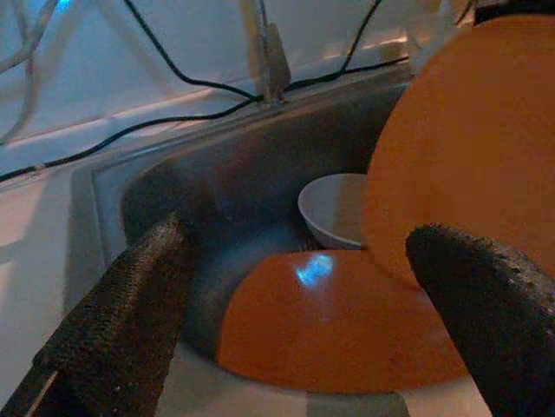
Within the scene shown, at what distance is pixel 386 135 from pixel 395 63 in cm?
26.8

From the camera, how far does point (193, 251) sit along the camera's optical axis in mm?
94

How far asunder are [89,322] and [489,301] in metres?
0.077

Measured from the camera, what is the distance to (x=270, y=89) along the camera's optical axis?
0.447 metres

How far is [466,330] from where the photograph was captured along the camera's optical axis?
80 mm

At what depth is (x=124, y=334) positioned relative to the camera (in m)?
0.063

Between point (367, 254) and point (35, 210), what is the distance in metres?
0.310

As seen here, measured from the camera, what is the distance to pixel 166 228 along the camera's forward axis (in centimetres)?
8.7

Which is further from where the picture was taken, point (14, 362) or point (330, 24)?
point (330, 24)

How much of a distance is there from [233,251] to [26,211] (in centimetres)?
21.6

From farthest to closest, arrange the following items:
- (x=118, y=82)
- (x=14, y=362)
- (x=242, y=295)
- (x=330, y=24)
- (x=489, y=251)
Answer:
(x=330, y=24) → (x=118, y=82) → (x=242, y=295) → (x=14, y=362) → (x=489, y=251)

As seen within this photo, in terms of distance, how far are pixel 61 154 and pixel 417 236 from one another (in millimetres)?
436

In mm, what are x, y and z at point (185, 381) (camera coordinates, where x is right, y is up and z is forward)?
(-34, -61, 126)

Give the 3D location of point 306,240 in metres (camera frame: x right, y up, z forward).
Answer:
(0.033, -0.036, 0.432)

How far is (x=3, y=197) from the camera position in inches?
13.49

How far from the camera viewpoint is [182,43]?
1.449 ft

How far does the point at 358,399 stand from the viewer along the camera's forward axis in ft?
0.366

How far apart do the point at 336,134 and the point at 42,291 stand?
381 mm

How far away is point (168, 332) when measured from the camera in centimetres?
7.9

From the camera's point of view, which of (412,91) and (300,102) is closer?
(412,91)

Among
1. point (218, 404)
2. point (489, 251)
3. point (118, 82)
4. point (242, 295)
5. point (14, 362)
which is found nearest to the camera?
point (489, 251)

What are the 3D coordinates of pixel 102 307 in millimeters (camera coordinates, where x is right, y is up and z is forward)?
(-32, -18, 64)

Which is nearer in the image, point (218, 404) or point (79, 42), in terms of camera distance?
point (218, 404)
